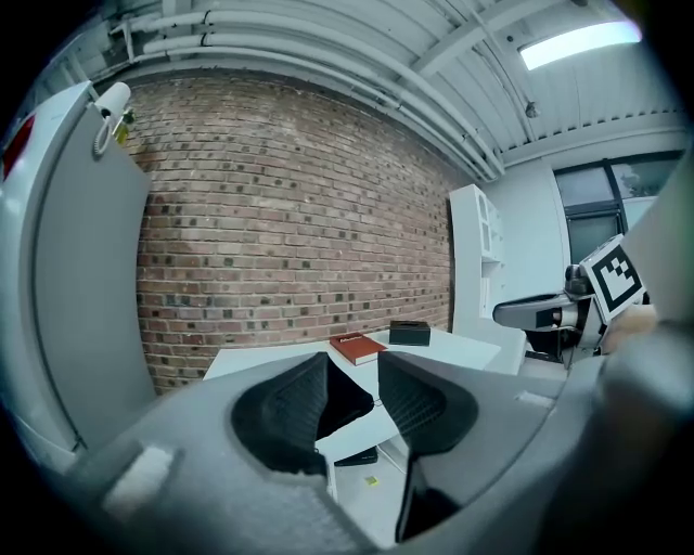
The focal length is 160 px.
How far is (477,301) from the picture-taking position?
113.7 cm

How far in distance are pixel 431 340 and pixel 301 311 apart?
2.289 feet

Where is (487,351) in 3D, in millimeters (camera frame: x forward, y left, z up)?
(586, -641, -362)

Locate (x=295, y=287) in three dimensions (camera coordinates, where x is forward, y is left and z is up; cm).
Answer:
(77.5, 26.4, -6.7)

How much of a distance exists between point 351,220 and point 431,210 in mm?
809

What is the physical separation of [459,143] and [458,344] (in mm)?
1891

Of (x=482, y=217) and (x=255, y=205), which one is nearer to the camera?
(x=255, y=205)

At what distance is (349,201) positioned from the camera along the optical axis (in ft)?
2.985

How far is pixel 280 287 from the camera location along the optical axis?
740 millimetres

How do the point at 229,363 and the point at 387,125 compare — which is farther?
the point at 387,125

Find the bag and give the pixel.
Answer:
(349, 399)

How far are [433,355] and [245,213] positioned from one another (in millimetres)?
1067

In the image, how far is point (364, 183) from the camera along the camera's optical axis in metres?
0.958

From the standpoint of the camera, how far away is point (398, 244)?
108.5 centimetres

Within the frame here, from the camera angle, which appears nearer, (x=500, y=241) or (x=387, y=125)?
(x=387, y=125)

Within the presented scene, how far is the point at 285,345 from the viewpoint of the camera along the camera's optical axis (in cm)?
74.4

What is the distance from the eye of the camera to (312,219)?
0.812 m

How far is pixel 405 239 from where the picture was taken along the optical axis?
1114 mm
